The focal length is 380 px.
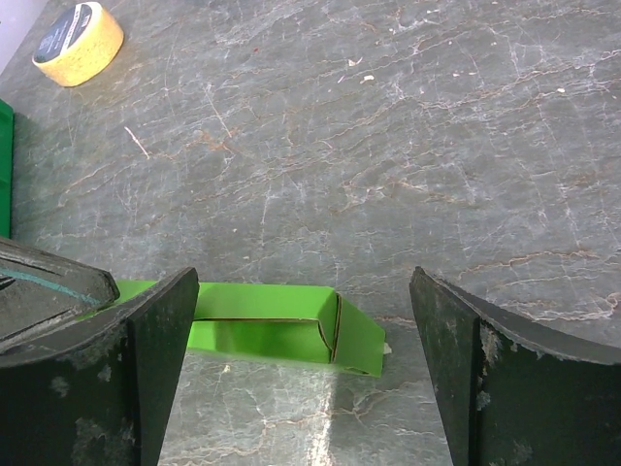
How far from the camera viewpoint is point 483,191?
0.725ft

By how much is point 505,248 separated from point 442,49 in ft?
0.533

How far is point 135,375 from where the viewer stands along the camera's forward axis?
9.7 cm

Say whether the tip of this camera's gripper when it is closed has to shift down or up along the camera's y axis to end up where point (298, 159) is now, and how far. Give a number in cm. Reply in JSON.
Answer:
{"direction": "up", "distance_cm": 7.3}

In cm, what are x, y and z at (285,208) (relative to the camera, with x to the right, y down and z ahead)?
(-1.6, -1.8, 26.9)

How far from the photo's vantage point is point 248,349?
0.155 meters

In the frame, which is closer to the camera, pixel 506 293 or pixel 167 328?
pixel 167 328

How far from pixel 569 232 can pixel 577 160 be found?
0.147ft

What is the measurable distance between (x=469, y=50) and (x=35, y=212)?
42.6 centimetres

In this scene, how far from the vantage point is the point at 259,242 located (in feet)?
0.869

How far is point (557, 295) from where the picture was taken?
0.607ft

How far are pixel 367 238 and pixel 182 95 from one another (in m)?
0.255

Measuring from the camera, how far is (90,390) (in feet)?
0.253

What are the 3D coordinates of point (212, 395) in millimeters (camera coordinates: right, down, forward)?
(-58, 98, 229)

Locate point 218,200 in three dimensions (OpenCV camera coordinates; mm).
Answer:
(-70, -26, 296)

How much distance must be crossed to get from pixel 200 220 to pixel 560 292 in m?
0.238

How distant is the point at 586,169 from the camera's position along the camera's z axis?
205mm

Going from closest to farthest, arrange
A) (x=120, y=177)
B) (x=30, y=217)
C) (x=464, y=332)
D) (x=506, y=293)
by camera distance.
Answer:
(x=464, y=332), (x=506, y=293), (x=120, y=177), (x=30, y=217)

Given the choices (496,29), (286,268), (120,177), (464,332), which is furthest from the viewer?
(120,177)

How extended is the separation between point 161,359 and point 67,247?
11.34 inches

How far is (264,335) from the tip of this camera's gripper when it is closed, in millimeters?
28

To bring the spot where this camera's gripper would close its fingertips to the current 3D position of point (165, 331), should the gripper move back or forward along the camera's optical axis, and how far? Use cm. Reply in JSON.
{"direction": "back", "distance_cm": 3.2}

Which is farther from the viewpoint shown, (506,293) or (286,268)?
(286,268)

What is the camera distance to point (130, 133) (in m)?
0.381

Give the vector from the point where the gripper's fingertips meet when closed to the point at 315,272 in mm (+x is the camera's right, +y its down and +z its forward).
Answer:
(7, 6, 90)

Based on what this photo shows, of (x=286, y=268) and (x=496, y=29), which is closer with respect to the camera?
(x=286, y=268)

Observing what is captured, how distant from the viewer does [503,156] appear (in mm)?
226
